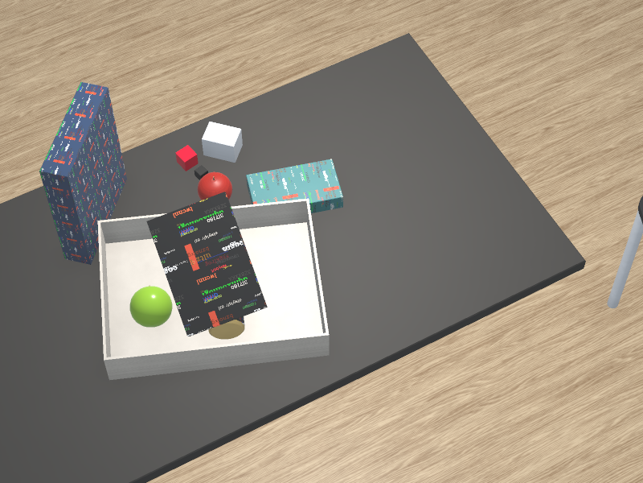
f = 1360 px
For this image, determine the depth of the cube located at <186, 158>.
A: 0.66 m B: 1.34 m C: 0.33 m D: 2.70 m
D: 2.70 m

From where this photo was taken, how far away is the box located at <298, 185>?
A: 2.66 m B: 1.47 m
A: 2.66 m

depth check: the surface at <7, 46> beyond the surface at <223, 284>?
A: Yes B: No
A: Yes

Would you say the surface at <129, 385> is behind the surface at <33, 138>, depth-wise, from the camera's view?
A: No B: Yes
A: No

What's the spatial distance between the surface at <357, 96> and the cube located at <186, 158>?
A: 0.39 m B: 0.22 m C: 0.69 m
A: 0.39 m

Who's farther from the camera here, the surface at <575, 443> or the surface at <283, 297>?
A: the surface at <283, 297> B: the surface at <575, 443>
B: the surface at <575, 443>

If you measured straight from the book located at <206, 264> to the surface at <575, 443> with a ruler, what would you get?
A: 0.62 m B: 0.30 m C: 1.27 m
C: 1.27 m

